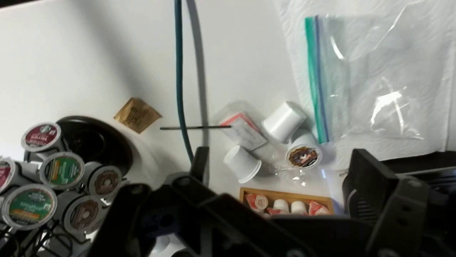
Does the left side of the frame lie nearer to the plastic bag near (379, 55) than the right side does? No.
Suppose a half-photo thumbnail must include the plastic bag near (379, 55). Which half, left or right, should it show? Right.
